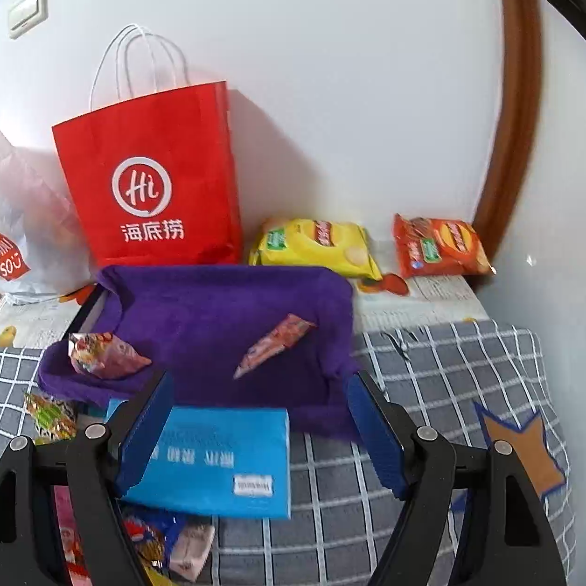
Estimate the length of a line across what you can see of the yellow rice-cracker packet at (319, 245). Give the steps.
Actual size: about 16.3 cm
Edge pixels: (260, 238), (369, 252)
Size in the image = sqrt((369 - 260)^2 + (252 - 238)^2) = 110 px
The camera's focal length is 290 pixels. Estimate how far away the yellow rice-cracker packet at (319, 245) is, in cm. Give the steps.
Distance = focal length * actual size / size in the image = 290 * 16.3 / 110 = 43.0 cm
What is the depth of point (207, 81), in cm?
31.0
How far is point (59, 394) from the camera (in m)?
0.248
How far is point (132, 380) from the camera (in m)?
0.287
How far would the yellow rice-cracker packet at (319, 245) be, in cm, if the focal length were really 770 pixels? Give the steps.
Distance = focal length * actual size / size in the image = 770 * 16.3 / 110 = 114.1 cm
